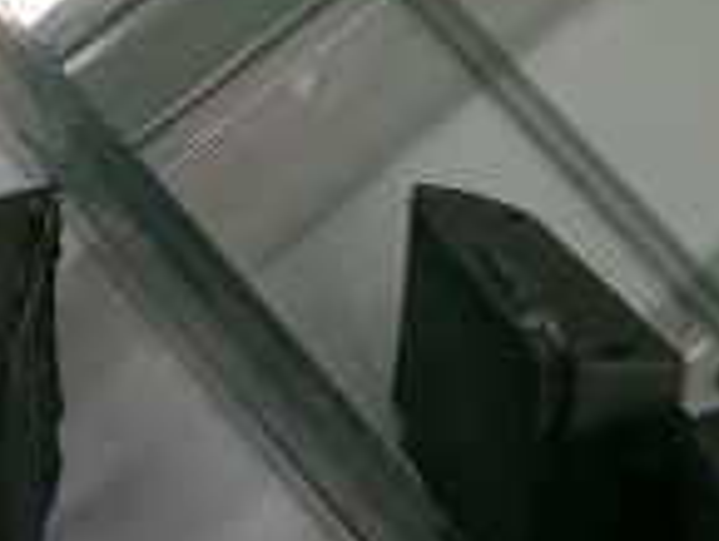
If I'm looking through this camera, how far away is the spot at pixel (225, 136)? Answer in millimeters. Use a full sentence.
From the look of it, the spot at pixel (225, 136) is 114 millimetres from the camera.

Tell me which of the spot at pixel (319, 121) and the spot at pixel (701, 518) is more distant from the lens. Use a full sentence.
As for the spot at pixel (319, 121) and the spot at pixel (701, 518), the farther away is the spot at pixel (319, 121).

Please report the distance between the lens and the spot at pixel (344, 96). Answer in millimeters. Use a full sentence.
The camera sees the spot at pixel (344, 96) at a depth of 119 millimetres.

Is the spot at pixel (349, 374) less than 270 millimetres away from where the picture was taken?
yes

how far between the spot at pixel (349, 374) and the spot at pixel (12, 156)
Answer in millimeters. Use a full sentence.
Going straight from the spot at pixel (349, 374) to the spot at pixel (12, 156) covers 42 millimetres.

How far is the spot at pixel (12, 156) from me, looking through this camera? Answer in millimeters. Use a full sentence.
The spot at pixel (12, 156) is at a depth of 109 millimetres.

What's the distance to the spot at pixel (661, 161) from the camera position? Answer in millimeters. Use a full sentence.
The camera sees the spot at pixel (661, 161) at a depth of 127 millimetres.

